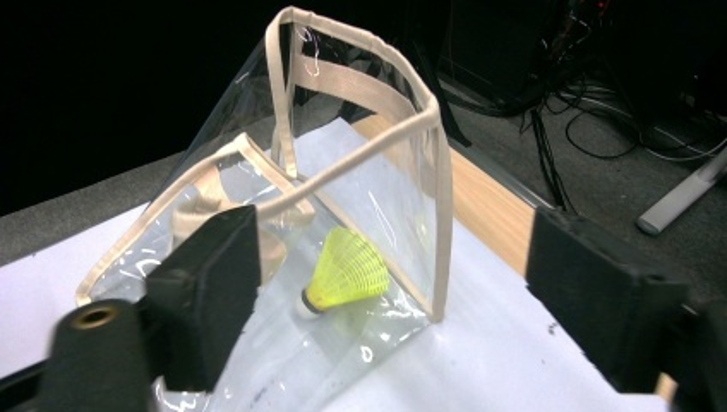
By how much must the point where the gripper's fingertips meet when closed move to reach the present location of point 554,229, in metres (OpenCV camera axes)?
(0.035, -0.001, -0.027)

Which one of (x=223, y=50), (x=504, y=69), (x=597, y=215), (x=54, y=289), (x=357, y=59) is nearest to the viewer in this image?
(x=357, y=59)

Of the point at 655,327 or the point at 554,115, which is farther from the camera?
the point at 554,115

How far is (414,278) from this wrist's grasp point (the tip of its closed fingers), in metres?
0.24

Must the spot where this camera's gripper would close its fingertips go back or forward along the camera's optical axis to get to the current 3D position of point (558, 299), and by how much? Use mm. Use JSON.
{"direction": "back", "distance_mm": 27}

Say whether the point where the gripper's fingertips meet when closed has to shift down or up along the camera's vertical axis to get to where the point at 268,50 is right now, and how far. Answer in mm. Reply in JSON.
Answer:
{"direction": "up", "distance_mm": 124}

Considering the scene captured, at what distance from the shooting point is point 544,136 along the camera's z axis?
4.772 ft

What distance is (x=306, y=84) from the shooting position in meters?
0.32

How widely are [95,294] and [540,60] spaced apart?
5.317ft

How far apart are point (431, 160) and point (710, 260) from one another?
135.3 centimetres

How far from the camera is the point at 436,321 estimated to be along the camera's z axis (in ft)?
1.06

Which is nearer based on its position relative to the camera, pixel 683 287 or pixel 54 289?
pixel 683 287

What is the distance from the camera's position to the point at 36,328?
31.9 centimetres

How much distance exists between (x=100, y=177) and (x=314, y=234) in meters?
1.15

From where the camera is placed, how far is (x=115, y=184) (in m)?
1.24

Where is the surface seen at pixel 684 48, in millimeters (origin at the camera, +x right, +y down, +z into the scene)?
(1074, -522, 1236)

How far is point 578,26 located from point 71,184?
1.93 meters

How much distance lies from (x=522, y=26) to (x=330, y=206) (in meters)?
1.29

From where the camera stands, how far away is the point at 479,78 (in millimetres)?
1558

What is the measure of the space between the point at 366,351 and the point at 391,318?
3.6 centimetres

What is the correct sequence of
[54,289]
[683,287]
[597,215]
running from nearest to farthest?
[683,287] < [54,289] < [597,215]

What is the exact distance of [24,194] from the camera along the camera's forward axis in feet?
3.67

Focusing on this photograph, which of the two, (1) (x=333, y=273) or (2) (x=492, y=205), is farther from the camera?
(2) (x=492, y=205)

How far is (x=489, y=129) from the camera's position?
1.50 m

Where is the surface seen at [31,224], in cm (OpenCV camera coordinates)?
(-102.7, 5.8, 114.7)

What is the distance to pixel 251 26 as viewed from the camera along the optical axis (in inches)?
44.18

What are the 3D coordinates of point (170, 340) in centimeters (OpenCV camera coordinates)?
(-3.3, 2.4, 6.4)
